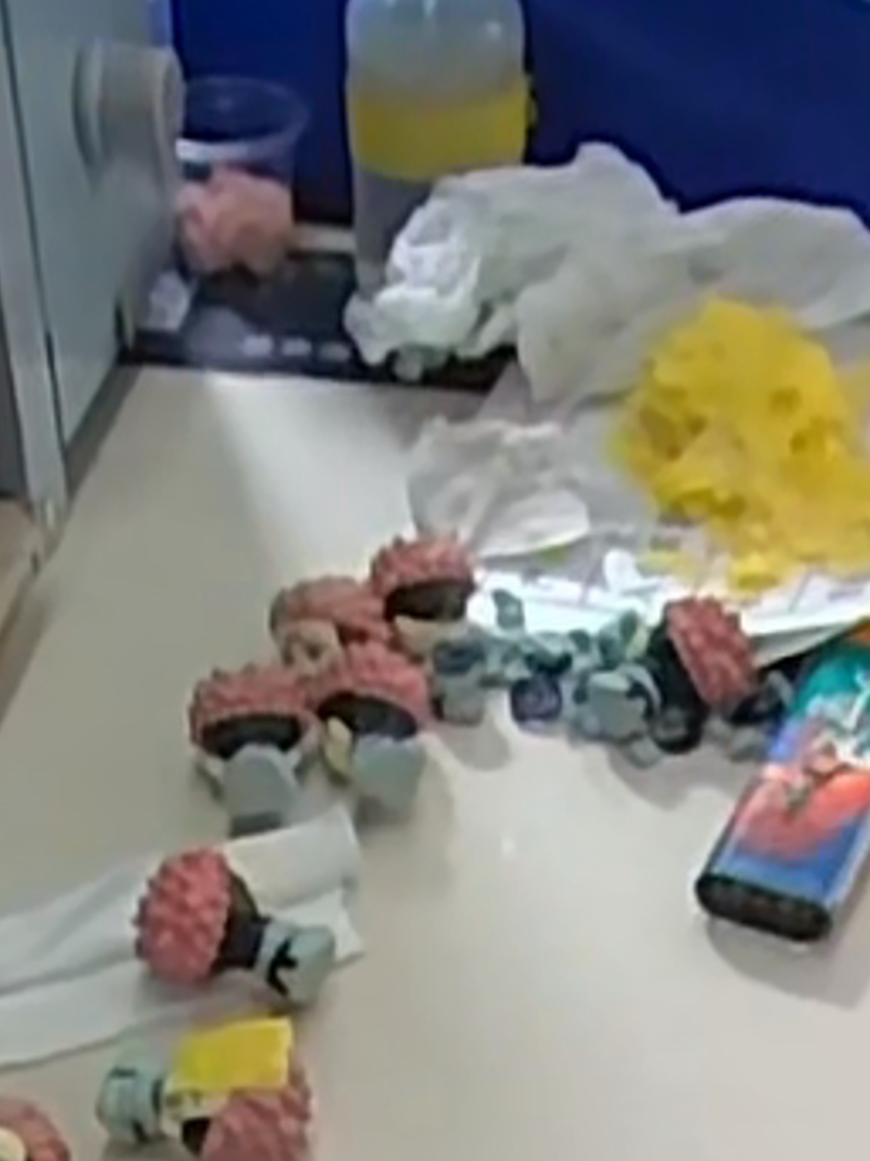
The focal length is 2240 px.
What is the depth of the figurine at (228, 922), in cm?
33.7
